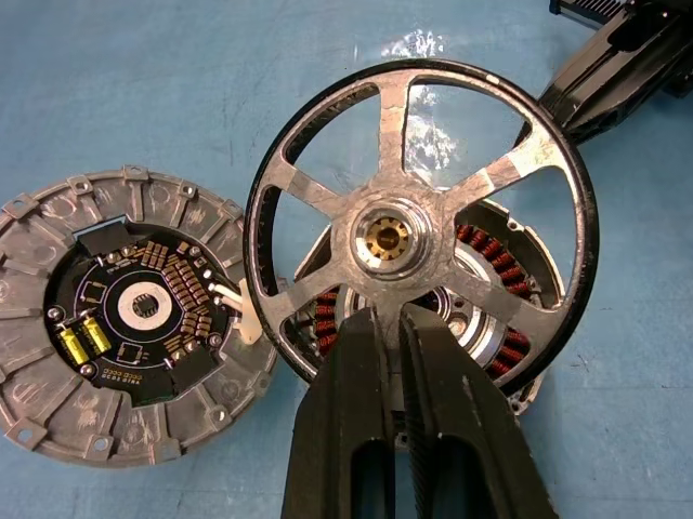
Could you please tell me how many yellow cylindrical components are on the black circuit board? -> Two
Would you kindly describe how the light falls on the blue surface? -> The light is fairly bright, with a shiny white glare on the blue surface near the top of the photo.
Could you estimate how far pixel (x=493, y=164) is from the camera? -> About 93 millimetres from the camera.
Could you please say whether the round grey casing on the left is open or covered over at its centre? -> Open, with the circuit board exposed
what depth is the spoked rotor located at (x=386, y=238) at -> Somewhere near 94 millimetres.
